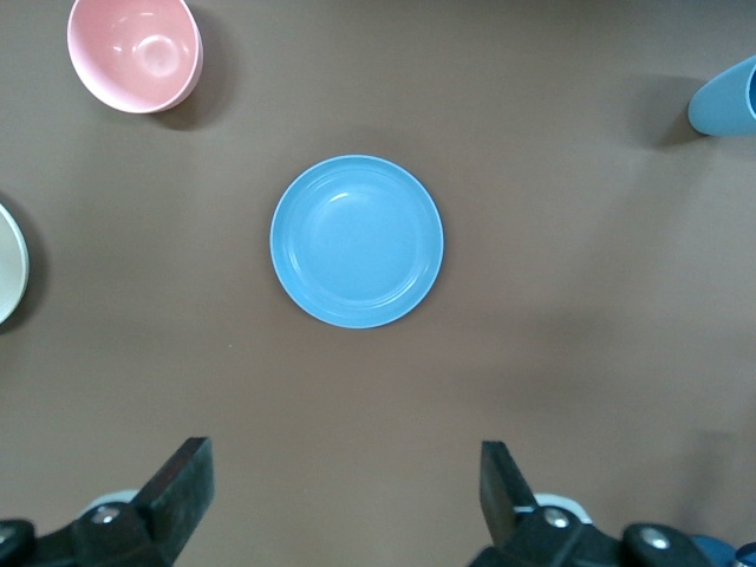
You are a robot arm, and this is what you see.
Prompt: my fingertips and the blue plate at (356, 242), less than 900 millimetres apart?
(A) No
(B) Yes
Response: (B) Yes

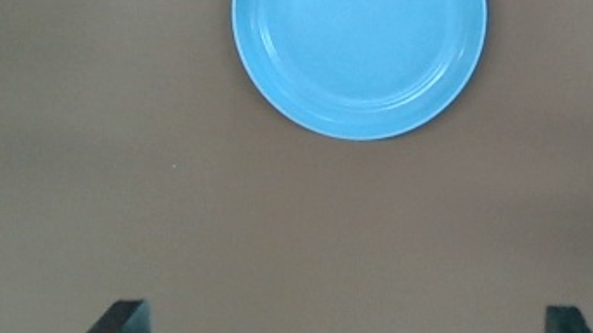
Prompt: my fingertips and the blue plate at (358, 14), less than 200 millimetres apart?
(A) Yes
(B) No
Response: (B) No

